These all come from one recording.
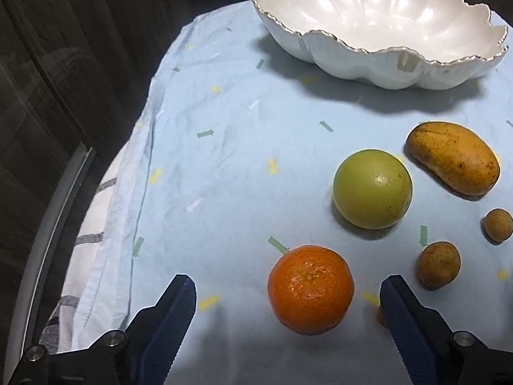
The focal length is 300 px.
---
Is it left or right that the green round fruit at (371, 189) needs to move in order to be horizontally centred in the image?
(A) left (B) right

A

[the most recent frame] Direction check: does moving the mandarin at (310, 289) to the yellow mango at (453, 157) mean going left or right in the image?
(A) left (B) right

B

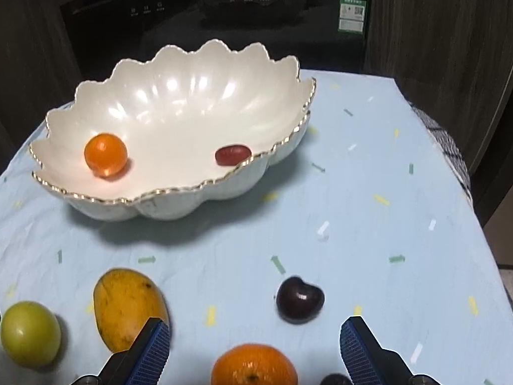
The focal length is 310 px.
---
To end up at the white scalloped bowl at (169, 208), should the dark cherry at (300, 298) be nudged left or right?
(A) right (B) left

B

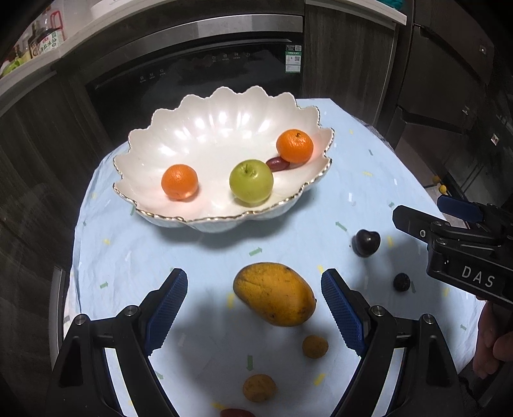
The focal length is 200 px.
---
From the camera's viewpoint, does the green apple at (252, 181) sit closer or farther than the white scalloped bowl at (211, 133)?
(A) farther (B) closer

B

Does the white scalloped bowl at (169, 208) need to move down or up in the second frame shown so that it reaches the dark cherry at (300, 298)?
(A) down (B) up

A

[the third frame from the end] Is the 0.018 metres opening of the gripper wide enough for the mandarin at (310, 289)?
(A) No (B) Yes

A

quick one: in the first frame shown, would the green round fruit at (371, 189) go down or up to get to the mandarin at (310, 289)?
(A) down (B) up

A

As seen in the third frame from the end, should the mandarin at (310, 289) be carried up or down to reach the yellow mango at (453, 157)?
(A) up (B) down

A

